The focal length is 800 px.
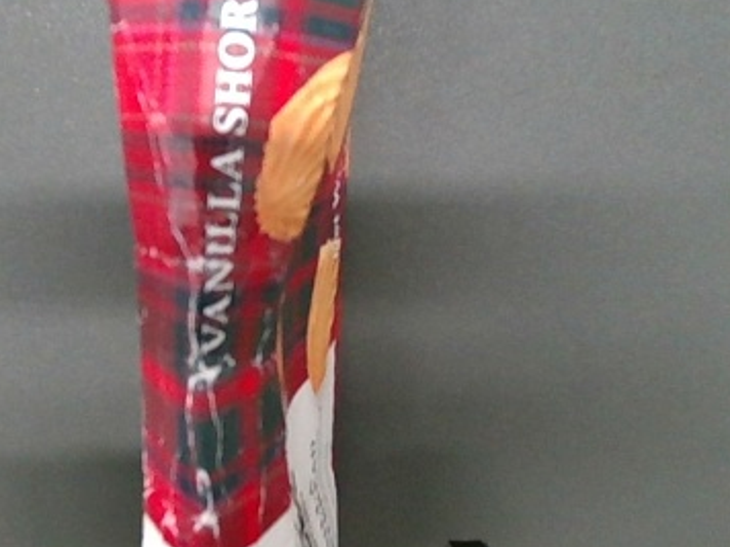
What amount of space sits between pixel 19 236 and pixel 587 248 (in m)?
0.15

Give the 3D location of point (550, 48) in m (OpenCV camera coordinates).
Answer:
(0.047, -0.058, 0.213)

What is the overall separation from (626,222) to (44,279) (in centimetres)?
16.0

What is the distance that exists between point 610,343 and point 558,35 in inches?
3.38

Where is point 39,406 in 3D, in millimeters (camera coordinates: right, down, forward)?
(-93, 38, 217)

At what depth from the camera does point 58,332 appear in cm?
21.3

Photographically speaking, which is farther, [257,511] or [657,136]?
[657,136]

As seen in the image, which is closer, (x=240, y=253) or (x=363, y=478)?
(x=240, y=253)

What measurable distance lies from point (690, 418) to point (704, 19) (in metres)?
0.11

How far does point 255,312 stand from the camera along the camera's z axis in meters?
0.11

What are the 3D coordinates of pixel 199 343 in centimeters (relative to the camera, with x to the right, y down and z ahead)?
(-2.3, 1.0, 10.8)

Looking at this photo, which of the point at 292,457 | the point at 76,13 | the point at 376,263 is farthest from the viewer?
the point at 376,263

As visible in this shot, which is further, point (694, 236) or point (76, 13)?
point (694, 236)

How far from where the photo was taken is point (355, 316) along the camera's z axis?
0.22 metres

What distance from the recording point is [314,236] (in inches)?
4.87

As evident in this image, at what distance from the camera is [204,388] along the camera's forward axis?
109 mm

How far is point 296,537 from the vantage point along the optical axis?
126mm

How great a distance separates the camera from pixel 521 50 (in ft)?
0.70

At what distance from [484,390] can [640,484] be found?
0.06 metres

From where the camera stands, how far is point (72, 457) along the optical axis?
8.72 inches

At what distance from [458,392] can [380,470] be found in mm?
32

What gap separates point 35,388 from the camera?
216 mm

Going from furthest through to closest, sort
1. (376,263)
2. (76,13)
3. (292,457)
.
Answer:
(376,263) > (76,13) > (292,457)
